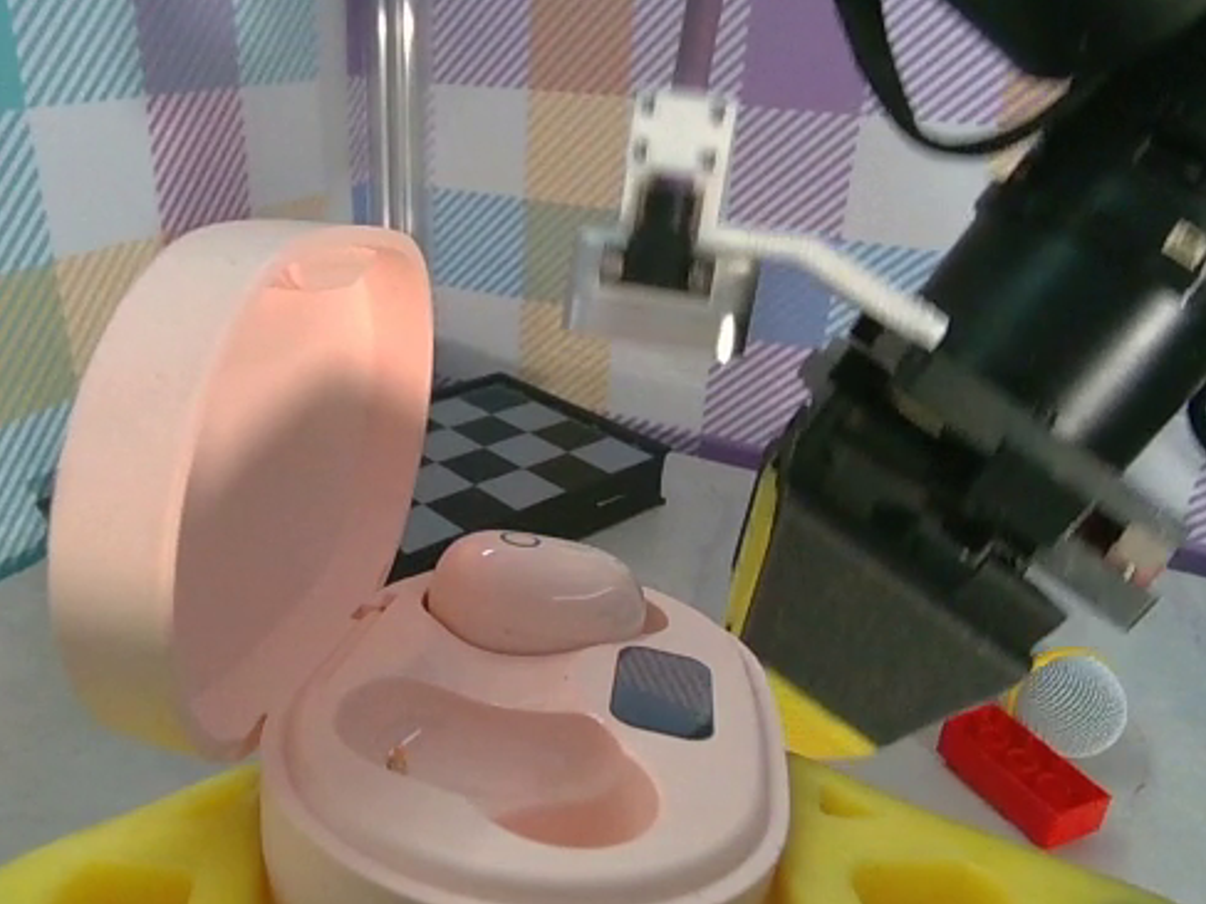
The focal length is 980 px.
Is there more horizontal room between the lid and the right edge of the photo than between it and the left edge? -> Yes.
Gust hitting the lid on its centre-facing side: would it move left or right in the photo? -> Left.
